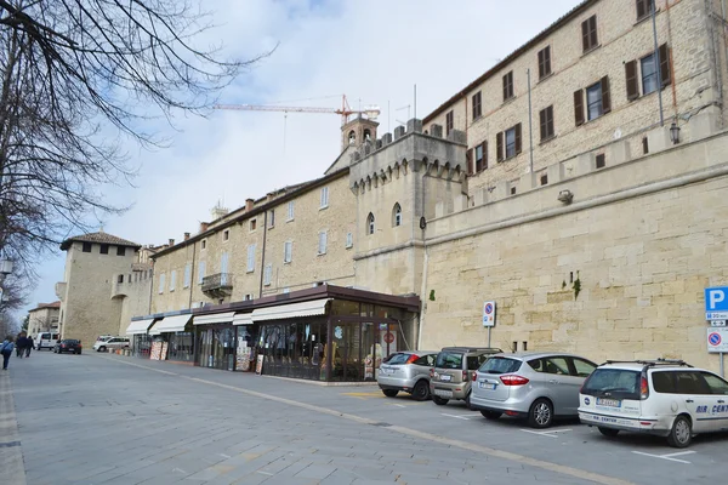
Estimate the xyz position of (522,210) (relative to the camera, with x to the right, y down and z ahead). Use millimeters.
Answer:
(5289, -1074, 19047)

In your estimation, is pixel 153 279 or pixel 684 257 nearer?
pixel 684 257

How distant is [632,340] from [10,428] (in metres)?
13.9

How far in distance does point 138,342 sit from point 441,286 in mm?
34035

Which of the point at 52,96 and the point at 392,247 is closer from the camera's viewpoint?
the point at 52,96

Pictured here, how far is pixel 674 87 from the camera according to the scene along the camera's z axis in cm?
2031

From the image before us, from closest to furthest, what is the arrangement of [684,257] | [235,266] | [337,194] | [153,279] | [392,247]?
[684,257] < [392,247] < [337,194] < [235,266] < [153,279]

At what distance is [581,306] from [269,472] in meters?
12.0

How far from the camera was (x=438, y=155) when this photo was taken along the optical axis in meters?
24.5

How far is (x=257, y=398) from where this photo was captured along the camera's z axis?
15766mm

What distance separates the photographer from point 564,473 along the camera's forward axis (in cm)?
744

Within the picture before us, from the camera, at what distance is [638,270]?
583 inches

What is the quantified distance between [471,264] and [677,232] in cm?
799

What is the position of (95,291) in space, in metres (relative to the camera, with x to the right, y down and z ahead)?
(-31.31, 5.73, 66.44)

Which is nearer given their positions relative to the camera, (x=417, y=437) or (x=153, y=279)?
(x=417, y=437)

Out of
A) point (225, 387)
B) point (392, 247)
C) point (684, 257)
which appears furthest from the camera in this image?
point (392, 247)

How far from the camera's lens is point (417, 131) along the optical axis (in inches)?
957

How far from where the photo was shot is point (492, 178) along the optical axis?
29.7 metres

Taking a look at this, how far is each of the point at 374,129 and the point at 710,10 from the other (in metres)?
49.2

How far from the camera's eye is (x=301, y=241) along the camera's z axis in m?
33.3

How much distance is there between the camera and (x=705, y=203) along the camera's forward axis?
13531 millimetres

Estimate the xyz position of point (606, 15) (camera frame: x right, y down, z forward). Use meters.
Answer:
(9.96, -9.36, 23.45)

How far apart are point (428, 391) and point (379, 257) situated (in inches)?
381
